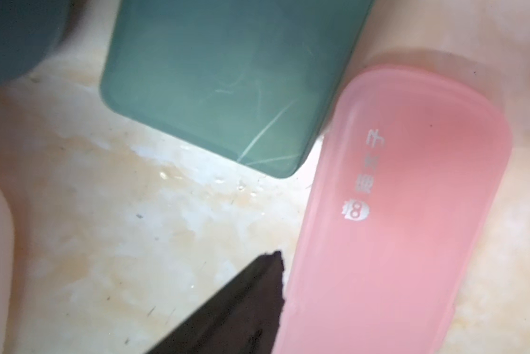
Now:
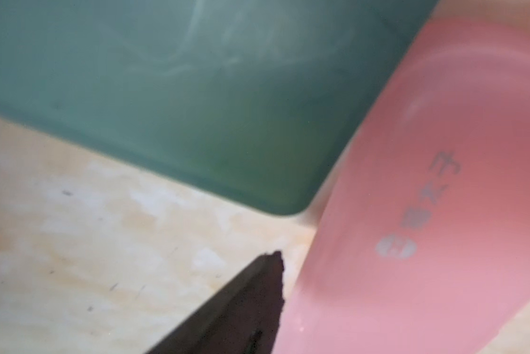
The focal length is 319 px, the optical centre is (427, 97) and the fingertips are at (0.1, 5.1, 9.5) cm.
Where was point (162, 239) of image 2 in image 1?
[196, 253]
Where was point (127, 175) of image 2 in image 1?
[182, 196]
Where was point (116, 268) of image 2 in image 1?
[157, 288]
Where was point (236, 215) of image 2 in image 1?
[252, 224]
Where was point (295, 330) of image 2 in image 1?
[292, 317]
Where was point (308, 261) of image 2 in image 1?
[299, 241]
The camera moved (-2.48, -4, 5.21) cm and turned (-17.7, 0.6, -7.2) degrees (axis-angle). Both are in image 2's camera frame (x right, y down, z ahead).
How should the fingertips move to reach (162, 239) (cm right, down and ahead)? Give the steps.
Same point in image 1: (196, 253)
Lens distortion: small
Corrected for the turn = (196, 253) rotated by (17.7, -0.6, 7.2) degrees = (199, 118)
Shift in y = 118 - 239 = -121 px
Pixels from centre = 118 - 97 = 21 px
Depth = (focal length · move down - pixels from centre · move ahead) / shift = (319 · (-4) - 21 · 5.21) / (-121) = (-1276 - 109.41) / (-121) = -1385.41 / (-121) = 11.4 cm
Right of the camera ≈ -9.5 cm
Down from the camera ≈ 4.8 cm
Offset = (right, down, depth) - fingertips = (-9.5, 4.8, 11.4) - (0.1, 5.1, 9.5) = (-9.6, -0.3, 1.9) cm
If I closed now, would that point be between the fingertips? no
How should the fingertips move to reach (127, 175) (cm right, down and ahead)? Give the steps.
Same point in image 1: (182, 196)
Lens distortion: small
Corrected for the turn = (182, 196) rotated by (17.7, -0.6, 7.2) degrees = (180, 65)
Shift in y = 65 - 175 = -110 px
Pixels from centre = 65 - 97 = -32 px
Depth = (focal length · move down - pixels from centre · move ahead) / shift = (319 · (-4) - (-32) · 5.21) / (-110) = (-1276 - (-166.72)) / (-110) = -1109.28 / (-110) = 10.1 cm
Right of the camera ≈ -9.6 cm
Down from the camera ≈ 2.3 cm
Offset = (right, down, depth) - fingertips = (-9.6, 2.3, 10.1) - (0.1, 5.1, 9.5) = (-9.7, -2.8, 0.6) cm
If I closed now, would that point be between the fingertips? no
